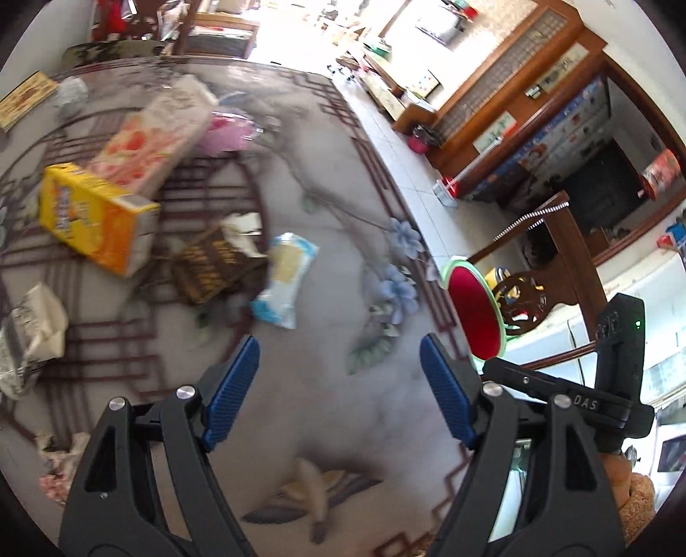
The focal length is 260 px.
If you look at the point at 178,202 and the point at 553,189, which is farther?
the point at 553,189

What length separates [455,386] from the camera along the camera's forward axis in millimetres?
81

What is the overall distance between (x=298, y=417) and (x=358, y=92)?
3190 millimetres

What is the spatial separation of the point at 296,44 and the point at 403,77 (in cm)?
150.7

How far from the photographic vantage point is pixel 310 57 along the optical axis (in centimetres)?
249.5

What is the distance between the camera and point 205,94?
7.96 inches

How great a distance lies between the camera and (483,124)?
1.834 m

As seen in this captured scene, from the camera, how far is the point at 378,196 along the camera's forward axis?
0.380 m

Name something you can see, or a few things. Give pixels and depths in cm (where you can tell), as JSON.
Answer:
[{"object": "blue-white wrapper", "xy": [285, 274], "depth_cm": 22.1}, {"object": "brown packet", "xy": [210, 268], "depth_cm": 18.9}, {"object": "crumpled wrapper", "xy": [30, 339]}, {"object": "yellow box", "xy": [94, 219]}, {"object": "pink-white carton", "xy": [154, 133], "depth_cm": 18.0}]

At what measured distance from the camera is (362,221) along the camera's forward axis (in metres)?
0.337

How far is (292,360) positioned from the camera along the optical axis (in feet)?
0.711

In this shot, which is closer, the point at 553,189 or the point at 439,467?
the point at 439,467

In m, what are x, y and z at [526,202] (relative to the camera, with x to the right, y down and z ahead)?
(2.502, -0.899, 2.855)

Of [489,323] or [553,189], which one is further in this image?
[553,189]

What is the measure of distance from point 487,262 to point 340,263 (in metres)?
2.141

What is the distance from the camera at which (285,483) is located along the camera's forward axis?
160 millimetres

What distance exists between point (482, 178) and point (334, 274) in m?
2.359

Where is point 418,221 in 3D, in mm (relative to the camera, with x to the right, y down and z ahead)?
(536, -335, 1771)
